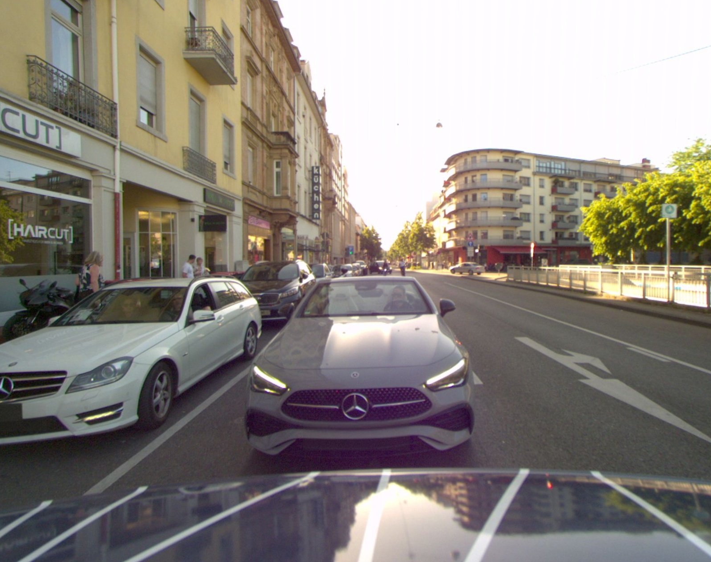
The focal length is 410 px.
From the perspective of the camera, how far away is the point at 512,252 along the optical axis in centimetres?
6734

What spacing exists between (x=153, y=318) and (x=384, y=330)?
13.6 ft

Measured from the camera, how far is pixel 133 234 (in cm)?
1401

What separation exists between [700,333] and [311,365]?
1023 centimetres

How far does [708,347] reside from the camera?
7537mm

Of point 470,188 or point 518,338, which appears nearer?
point 518,338

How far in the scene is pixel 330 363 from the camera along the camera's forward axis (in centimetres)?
328

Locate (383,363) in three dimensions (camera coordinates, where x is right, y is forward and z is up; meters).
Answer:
(0.23, 3.21, -0.64)

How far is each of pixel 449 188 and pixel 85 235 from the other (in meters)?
69.4

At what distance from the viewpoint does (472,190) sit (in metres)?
60.2

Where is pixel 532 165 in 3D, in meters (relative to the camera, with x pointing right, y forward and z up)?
(27.80, 61.09, 18.09)

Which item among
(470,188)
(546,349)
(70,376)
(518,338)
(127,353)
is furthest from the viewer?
(470,188)

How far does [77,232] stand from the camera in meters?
9.87

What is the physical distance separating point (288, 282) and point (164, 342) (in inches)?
247

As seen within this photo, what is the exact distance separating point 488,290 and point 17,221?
19.3 metres

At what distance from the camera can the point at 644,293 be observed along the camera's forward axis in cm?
1276

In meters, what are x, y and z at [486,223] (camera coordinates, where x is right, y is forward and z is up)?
(19.51, 58.28, 8.49)

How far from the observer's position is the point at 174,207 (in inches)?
573

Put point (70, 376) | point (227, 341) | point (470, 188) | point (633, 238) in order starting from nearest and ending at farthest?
point (70, 376) < point (227, 341) < point (633, 238) < point (470, 188)

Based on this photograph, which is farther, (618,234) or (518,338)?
(618,234)

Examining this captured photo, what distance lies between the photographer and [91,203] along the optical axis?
32.9ft

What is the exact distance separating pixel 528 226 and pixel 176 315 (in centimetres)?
6358

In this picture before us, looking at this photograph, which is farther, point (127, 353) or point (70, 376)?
point (127, 353)
